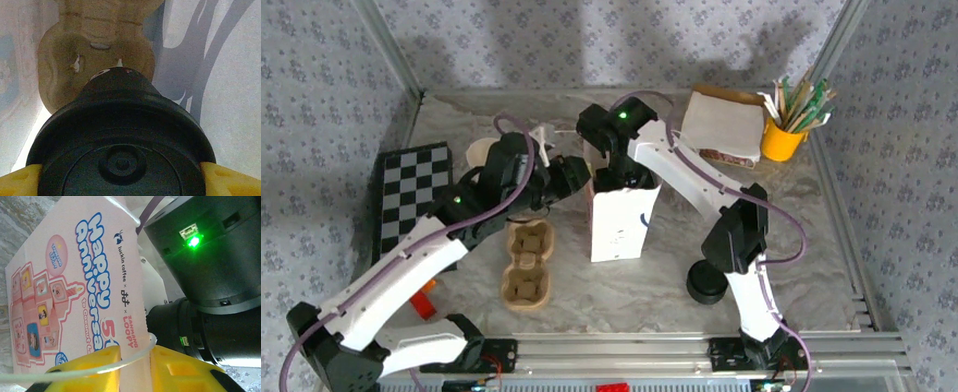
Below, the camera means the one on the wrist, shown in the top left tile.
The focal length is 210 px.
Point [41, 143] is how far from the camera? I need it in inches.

3.3 in

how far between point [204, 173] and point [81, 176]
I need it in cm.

4.8 cm

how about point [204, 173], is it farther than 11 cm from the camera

no

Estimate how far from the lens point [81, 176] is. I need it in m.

0.077 m

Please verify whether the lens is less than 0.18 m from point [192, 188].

yes

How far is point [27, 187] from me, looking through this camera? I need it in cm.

7.3 cm

